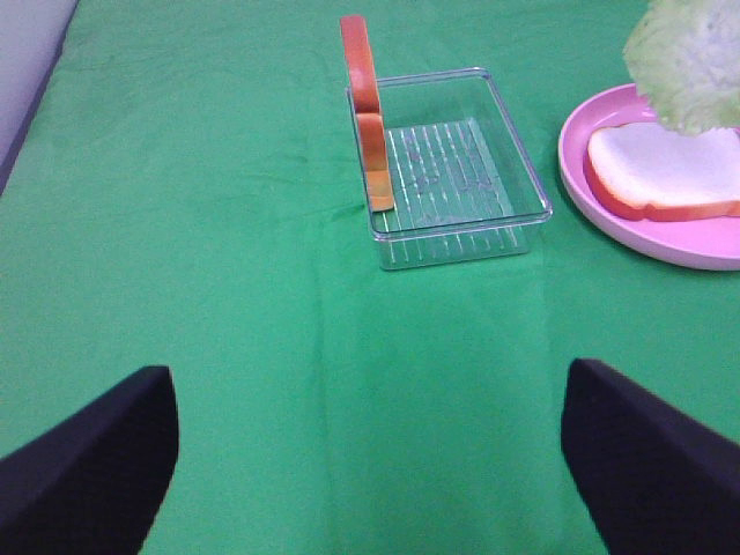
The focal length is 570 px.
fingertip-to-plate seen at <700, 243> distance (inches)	16.2
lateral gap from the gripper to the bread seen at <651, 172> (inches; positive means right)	9.2
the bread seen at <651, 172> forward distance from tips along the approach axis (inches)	13.8
